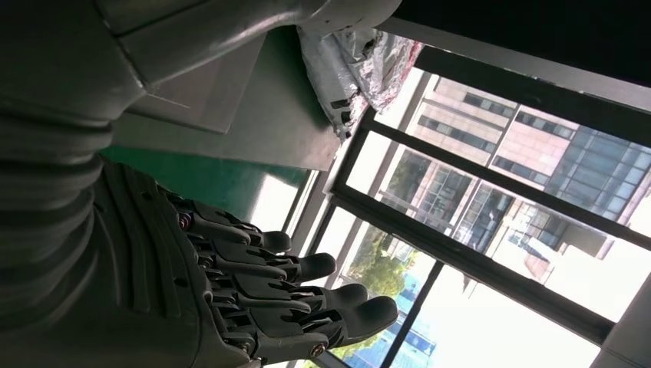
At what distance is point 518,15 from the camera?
0.710ft

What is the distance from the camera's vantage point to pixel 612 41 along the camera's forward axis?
7.94 inches

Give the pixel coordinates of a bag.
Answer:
(354, 62)

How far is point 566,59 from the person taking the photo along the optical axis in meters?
0.211

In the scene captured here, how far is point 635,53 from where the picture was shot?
199 mm
